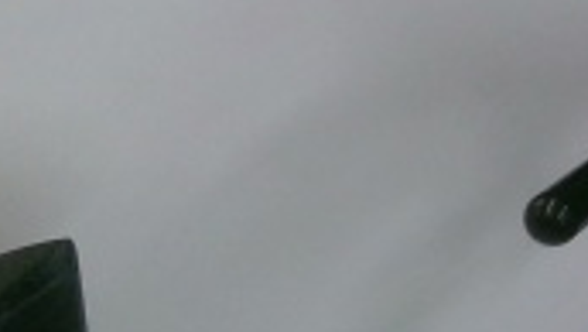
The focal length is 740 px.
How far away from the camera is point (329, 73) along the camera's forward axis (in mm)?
373

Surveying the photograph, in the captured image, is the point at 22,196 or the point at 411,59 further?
the point at 411,59

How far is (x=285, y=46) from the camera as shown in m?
0.395

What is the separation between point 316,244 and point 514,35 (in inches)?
7.38

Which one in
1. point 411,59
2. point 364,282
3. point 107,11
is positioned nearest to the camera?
point 364,282

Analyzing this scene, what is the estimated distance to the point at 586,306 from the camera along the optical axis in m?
0.252

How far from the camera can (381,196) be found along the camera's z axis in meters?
0.302

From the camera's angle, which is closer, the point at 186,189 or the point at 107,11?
the point at 186,189

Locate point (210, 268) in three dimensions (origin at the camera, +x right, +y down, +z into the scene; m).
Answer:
(-0.030, 0.038, 0.275)

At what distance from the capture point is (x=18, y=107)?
0.360 m

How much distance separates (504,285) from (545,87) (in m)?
0.135

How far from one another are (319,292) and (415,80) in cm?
14.3

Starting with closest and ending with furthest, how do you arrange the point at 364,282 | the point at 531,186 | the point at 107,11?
the point at 364,282
the point at 531,186
the point at 107,11

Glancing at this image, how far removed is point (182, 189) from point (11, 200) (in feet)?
0.223

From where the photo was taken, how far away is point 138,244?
0.287 meters

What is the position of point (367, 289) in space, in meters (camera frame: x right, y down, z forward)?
(0.027, 0.044, 0.263)

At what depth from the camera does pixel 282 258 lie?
278mm

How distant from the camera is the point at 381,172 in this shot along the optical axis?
0.313 m

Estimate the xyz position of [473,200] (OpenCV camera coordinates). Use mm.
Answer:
(73, 14, 297)

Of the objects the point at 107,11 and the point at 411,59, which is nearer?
the point at 411,59

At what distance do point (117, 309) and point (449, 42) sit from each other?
0.739 feet

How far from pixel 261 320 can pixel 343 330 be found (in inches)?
1.13

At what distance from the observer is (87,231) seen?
295mm
